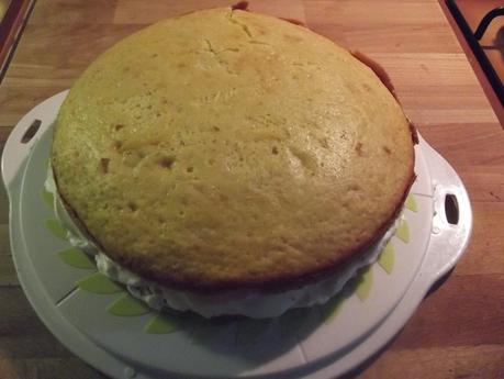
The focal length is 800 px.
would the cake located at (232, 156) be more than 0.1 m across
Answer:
yep
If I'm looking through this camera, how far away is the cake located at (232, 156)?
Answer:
0.533 m
